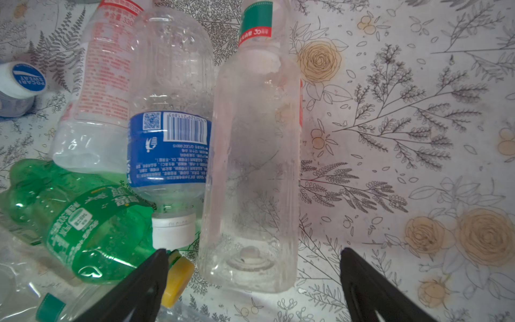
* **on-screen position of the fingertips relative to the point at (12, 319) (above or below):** above
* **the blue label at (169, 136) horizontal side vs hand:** left
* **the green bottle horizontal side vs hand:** left
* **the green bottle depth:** 4.9 inches
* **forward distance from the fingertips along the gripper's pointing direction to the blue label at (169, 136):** 1.9 inches
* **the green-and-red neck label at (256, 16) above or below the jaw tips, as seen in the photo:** above
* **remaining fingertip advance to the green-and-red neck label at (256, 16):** 3.8 inches
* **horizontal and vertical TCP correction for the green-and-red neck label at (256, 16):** right 0.1 inches and up 4.5 inches
